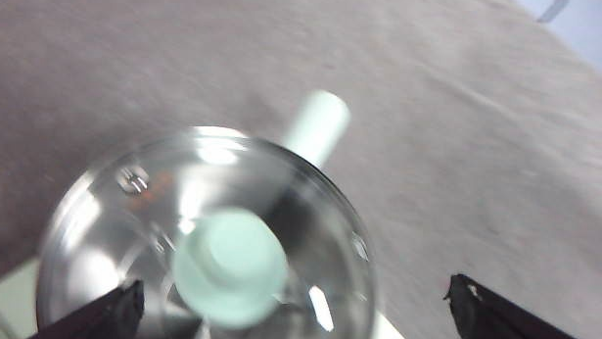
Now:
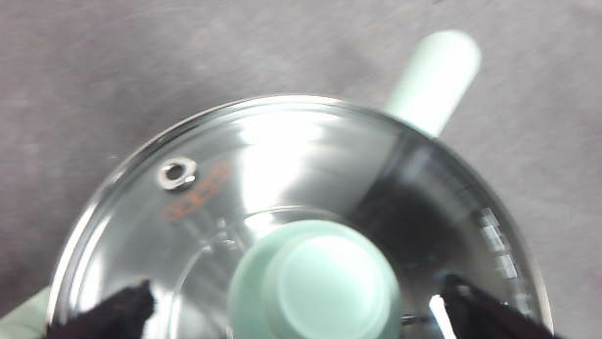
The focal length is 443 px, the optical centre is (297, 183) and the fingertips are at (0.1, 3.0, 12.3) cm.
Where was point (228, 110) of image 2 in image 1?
[172, 137]
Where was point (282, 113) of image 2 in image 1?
[210, 142]
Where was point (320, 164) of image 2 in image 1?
[234, 183]
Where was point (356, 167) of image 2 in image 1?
[260, 187]
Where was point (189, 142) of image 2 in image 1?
[142, 158]
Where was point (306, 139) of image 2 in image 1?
[226, 164]
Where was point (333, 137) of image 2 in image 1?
[245, 164]
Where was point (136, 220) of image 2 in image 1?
[103, 212]
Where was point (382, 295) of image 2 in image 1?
[274, 253]
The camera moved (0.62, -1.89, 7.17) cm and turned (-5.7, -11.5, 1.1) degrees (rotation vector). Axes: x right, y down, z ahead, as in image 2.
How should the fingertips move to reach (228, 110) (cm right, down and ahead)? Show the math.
In image 1: (172, 137)
Lens distortion: small
With the camera's turn undone = (172, 137) rotated by (5.7, 11.5, -1.1) degrees = (262, 96)
Parallax in x = 262 − 228 = 34 px
Pixels from centre = 262 − 297 = -35 px
Depth = (focal length × move right − pixels from centre × move ahead) ÷ parallax = (443 × 0.62 − (-35) × 7.17) ÷ 34 = (274.66 − (-250.95)) ÷ 34 = 525.61 ÷ 34 = 15.5 cm
Right of the camera = (x − centre x) × depth ÷ focal length = (228 − 297) × 15.5 ÷ 443 = -2.4 cm
Down from the camera = (y − centre y) × depth ÷ focal length = (110 − 183) × 15.5 ÷ 443 = -2.6 cm
Offset = (right, down, depth) − fingertips = (-2.4, -2.6, 15.5) − (0.1, 3.0, 12.3) = (-2.5, -5.6, 3.2) cm
If I closed now, would that point be between the fingertips? no
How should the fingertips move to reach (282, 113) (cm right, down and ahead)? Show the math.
In image 1: (210, 142)
Lens distortion: small, but the parallax is too slight for a reliable depth
Estimated depth ≈ 16.9 cm
Right of the camera = (x − centre x) × depth ÷ focal length = (282 − 297) × 16.9 ÷ 443 = -0.6 cm
Down from the camera = (y − centre y) × depth ÷ focal length = (113 − 183) × 16.9 ÷ 443 = -2.7 cm
Offset = (right, down, depth) − fingertips = (-0.6, -2.7, 16.9) − (0.1, 3.0, 12.3) = (-0.7, -5.7, 4.6) cm
If I closed now, would that point be between the fingertips? no
